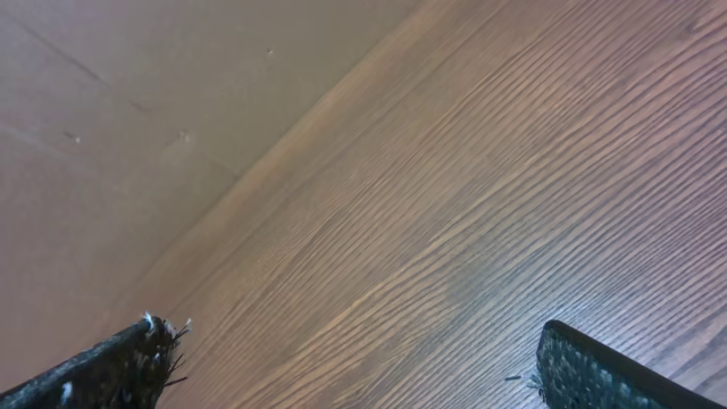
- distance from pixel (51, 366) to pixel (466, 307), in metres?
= 0.900
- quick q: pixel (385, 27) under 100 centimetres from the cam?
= Yep.
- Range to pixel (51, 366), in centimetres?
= 75.7
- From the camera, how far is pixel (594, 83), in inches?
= 12.6
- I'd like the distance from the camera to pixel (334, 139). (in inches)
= 20.8
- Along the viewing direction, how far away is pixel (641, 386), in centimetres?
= 6.2
